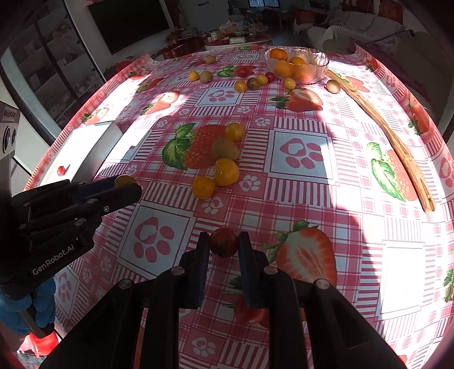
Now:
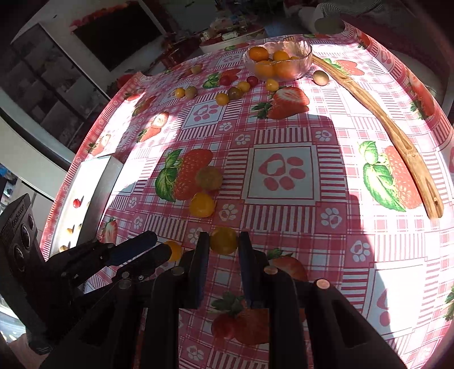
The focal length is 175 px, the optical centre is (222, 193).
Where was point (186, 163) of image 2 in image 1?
[201, 135]
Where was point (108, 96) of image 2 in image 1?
[104, 79]
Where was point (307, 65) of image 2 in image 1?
[322, 74]
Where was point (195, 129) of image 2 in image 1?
[210, 107]
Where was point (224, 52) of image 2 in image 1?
[238, 51]
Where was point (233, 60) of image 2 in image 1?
[248, 59]
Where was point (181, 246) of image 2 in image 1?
[193, 216]
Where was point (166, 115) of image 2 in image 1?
[177, 94]
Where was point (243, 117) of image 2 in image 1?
[262, 104]
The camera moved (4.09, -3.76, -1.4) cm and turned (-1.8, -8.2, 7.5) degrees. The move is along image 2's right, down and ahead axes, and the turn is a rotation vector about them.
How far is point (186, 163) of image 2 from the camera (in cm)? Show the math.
Same point in image 1: (201, 135)
Lens distortion: small
With the camera's turn undone = (201, 135) rotated by (1.8, 8.2, -7.5) degrees = (218, 131)
Parallax in x = 218 − 186 = 32 px
Pixels from centre = 218 − 222 = -4 px
Depth = (focal length × move right − pixels from centre × move ahead) / parallax = (175 × 4.09 − (-4) × (-1.4)) / 32 = (715.75 − 5.6) / 32 = 710.15 / 32 = 22.2 cm
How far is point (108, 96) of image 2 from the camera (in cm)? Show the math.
Same point in image 1: (104, 79)
Lens distortion: too large to triangulate
Depth by eye ≈ 157.9 cm
